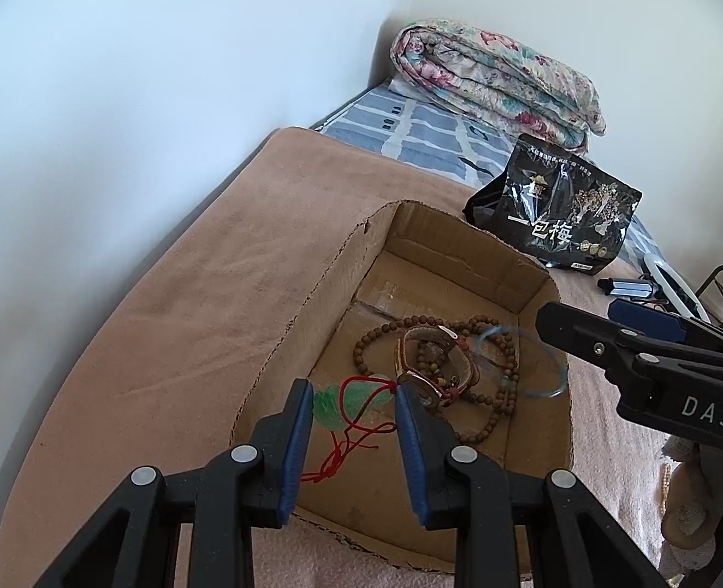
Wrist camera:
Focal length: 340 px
Checking: how far is pixel column 177, row 381 from my camera right now? Roughly is fine. -> 0.20 meters.
How far apart, point to point, are pixel column 105, row 485 and pixel column 177, row 381? Roughly is fine. -> 0.09 meters.
How far does the camera sit from pixel column 238, row 222? Roughly is fine. -> 0.32 meters.
Checking: how far is pixel column 389, row 334 from my camera right now? Roughly is fine. -> 0.26 meters.
